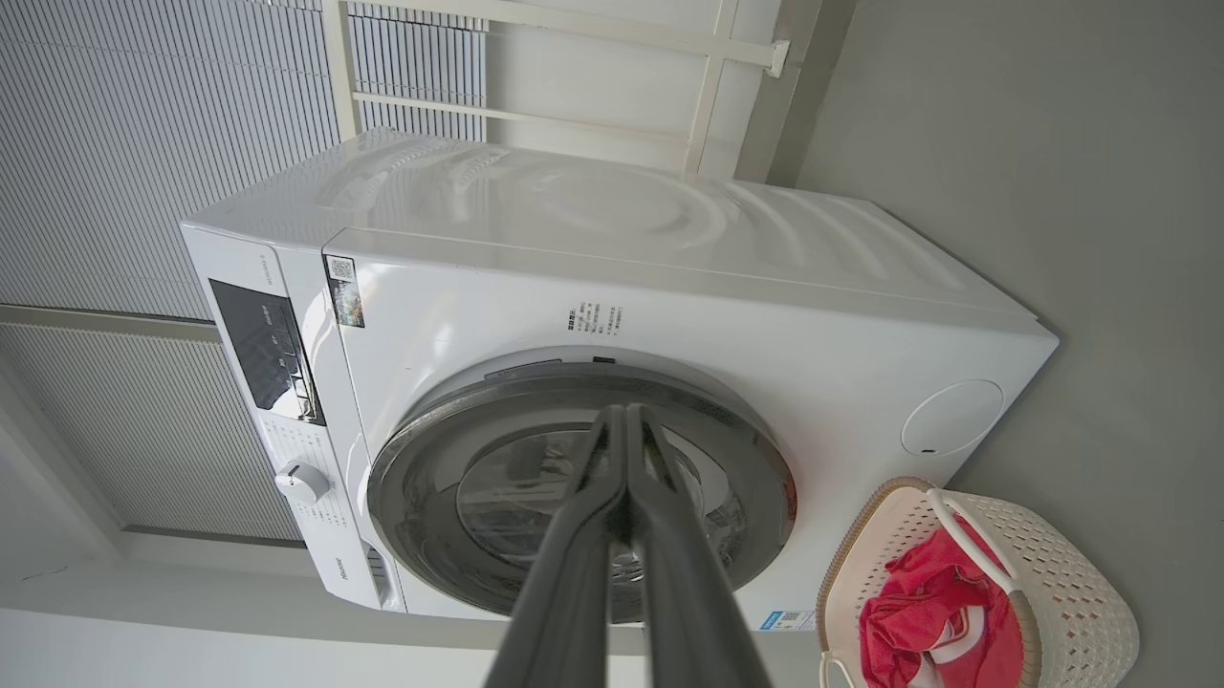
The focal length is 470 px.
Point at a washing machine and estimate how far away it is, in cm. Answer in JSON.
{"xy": [469, 290], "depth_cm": 42.1}
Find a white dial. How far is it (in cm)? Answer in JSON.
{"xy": [303, 485], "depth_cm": 54.6}
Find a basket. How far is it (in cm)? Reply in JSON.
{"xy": [1073, 612], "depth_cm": 34.6}
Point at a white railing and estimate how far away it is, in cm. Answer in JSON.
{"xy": [715, 46], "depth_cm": 110.7}
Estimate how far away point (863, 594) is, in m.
0.608
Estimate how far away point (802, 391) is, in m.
0.487
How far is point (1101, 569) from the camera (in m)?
0.417
